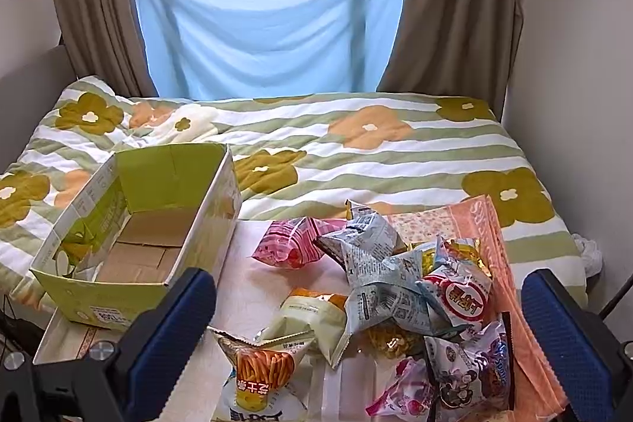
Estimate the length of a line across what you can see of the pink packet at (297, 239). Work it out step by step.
Physical span ~ 7.1 cm
Opposite edges: (294, 269), (300, 217)
Apparent span = sqrt((300 - 294)**2 + (269 - 217)**2) = 52 px
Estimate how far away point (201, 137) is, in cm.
119.9
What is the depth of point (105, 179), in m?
0.505
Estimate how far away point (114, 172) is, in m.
0.532
